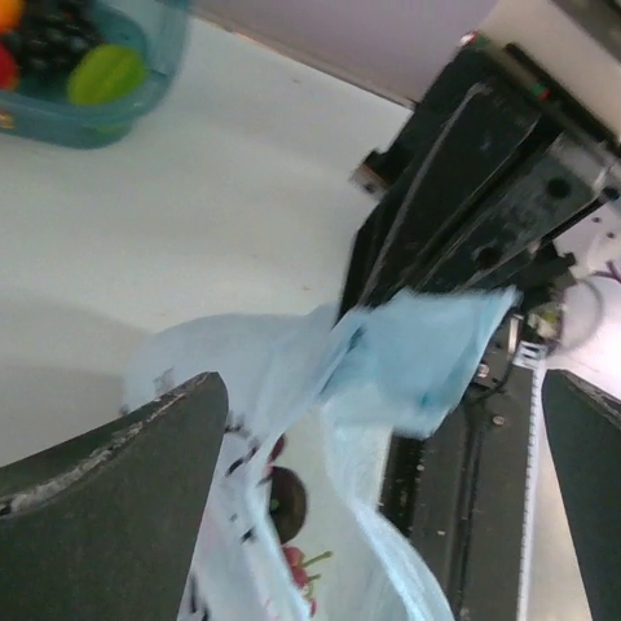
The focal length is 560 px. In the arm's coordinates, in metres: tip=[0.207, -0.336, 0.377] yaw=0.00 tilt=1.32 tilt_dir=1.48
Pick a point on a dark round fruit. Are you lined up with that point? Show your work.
Dark round fruit: pixel (286, 485)
Going straight down, the gripper lands at: (240, 510)
Gap right in the image: about 0.032 m
Gap up in the image: about 0.019 m
Image right, in the arm's axes = (cos(yaw), sin(yaw)) = (cos(0.00), sin(0.00)) = (1.000, 0.000)
Image up, in the arm's axes = (-sin(yaw), cos(yaw)) = (0.000, 1.000)
Move = gap right * image right + gap up * image up = 0.032 * (1.000, 0.000) + 0.019 * (0.000, 1.000) = (0.032, 0.019) m
Goal = tip + move = (0.207, -0.336) + (0.032, 0.019) = (0.239, -0.317) m
Distance to move = sqrt(0.032^2 + 0.019^2) = 0.037 m
Lined up (within 0.02 m)? 0.037 >= 0.02, so no
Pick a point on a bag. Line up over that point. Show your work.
Bag: pixel (362, 378)
Going straight down, the gripper lands at: (240, 510)
Gap right in the image: about 0.003 m
Gap up in the image: about 0.011 m
Image right, in the arm's axes = (cos(yaw), sin(yaw)) = (cos(0.00), sin(0.00)) = (1.000, 0.000)
Image up, in the arm's axes = (-sin(yaw), cos(yaw)) = (0.000, 1.000)
Move = gap right * image right + gap up * image up = 0.003 * (1.000, 0.000) + 0.011 * (0.000, 1.000) = (0.003, 0.011) m
Goal = tip + move = (0.207, -0.336) + (0.003, 0.011) = (0.210, -0.325) m
Distance to move = sqrt(0.003^2 + 0.011^2) = 0.011 m
Lined up before the move (within 0.02 m)? 0.011 < 0.02, so yes
